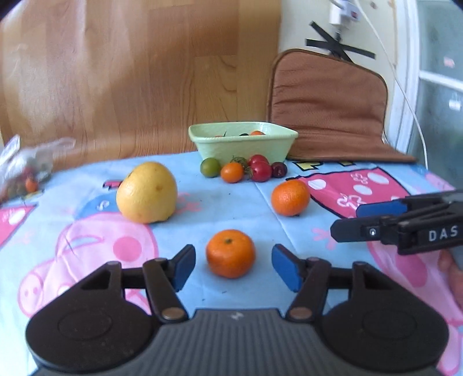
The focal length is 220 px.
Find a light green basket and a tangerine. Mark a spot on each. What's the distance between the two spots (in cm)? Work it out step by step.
Light green basket: pixel (274, 145), depth ≈ 31.7 cm
Tangerine: pixel (230, 251), depth ≈ 14.6 cm
Offset across the image ≈ 13.1 cm
Depth offset = 31.7 − 14.6 = 17.1 cm
Total distance = √(offset across the image² + depth offset²) = √(13.1² + 17.1²) = 21.5 cm
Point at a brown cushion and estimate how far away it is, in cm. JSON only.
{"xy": [333, 101], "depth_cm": 44.5}
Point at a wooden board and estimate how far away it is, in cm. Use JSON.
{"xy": [119, 76], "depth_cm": 33.9}
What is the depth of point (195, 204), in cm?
24.2
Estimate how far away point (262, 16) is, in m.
0.31
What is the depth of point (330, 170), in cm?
32.7
